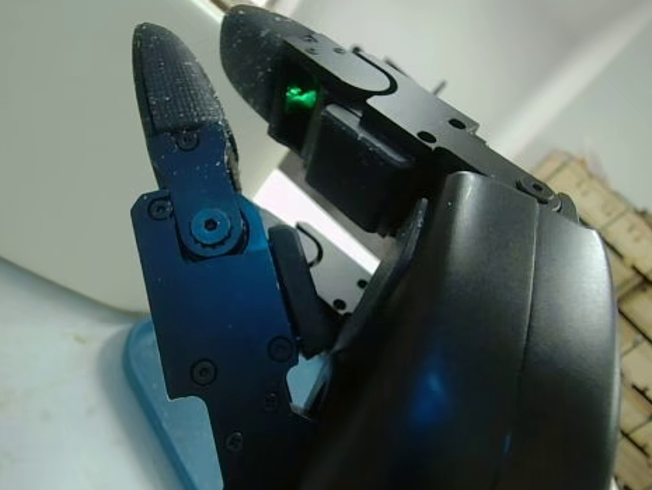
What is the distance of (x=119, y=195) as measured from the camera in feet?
0.75

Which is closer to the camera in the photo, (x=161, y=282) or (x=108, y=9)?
(x=161, y=282)

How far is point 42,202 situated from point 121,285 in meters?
0.06

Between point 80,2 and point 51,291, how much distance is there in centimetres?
15.5

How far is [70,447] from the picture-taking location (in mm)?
187

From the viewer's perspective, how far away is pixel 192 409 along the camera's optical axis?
242 millimetres

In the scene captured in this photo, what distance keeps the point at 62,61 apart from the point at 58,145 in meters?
0.04

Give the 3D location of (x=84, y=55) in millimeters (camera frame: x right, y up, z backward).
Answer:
(-109, 85, -192)

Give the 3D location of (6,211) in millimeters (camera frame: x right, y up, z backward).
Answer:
(-173, 18, -225)

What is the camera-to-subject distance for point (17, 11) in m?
0.18

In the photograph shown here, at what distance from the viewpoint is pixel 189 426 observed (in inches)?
9.09

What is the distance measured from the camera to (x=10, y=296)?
224 mm

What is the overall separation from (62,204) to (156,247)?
19.2 centimetres

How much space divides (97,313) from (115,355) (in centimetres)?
3.1

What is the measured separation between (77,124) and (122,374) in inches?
5.29

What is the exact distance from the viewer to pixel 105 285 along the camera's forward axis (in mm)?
255

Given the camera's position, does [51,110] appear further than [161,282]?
Yes

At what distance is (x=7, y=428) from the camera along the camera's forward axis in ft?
0.58

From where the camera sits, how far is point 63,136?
21.0 centimetres

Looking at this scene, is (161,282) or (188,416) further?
(188,416)

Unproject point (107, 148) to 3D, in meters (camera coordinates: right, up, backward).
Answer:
(-0.111, 0.049, -0.215)
